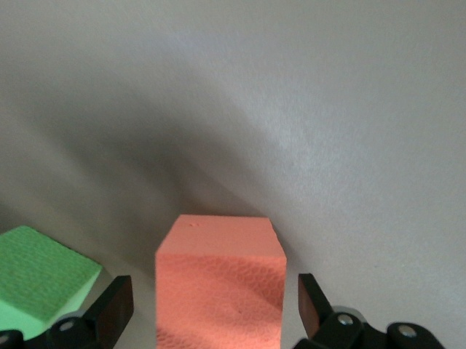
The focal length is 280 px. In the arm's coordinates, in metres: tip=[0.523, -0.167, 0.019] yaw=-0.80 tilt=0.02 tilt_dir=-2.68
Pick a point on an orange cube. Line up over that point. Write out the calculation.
Orange cube: pixel (218, 283)
Going straight down, the gripper lands at: (216, 278)
Error right in the image ≈ 0.004 m
Error up in the image ≈ 0.020 m
Image right, in the arm's axes = (cos(yaw), sin(yaw)) = (cos(-0.80), sin(-0.80)) = (0.697, -0.717)
Image up, in the arm's axes = (-sin(yaw), cos(yaw)) = (0.717, 0.697)
Move = error right × image right + error up × image up = 0.004 × (0.697, -0.717) + 0.020 × (0.717, 0.697) = (0.017, 0.011) m
New position = tip + move = (0.523, -0.167) + (0.017, 0.011) = (0.540, -0.156) m
Length of the move = √(0.017² + 0.011²) = 0.02025 m
Lined up before moving (within 0.02 m)? 0.02025 ≥ 0.02, so no
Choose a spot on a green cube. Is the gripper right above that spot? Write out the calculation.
Green cube: pixel (36, 280)
Going straight down, the gripper lands at: (216, 278)
Error right in the image ≈ -0.096 m
Error up in the image ≈ 0.006 m
Image right, in the arm's axes = (cos(yaw), sin(yaw)) = (cos(-0.80), sin(-0.80)) = (0.697, -0.717)
Image up, in the arm's axes = (-sin(yaw), cos(yaw)) = (0.717, 0.697)
Move = error right × image right + error up × image up = -0.096 × (0.697, -0.717) + 0.006 × (0.717, 0.697) = (-0.063, 0.073) m
New position = tip + move = (0.523, -0.167) + (-0.063, 0.073) = (0.460, -0.094) m
Length of the move = √((-0.063)² + 0.073²) = 0.096 m
Lined up (within 0.02 m)? 0.096 ≥ 0.02, so no
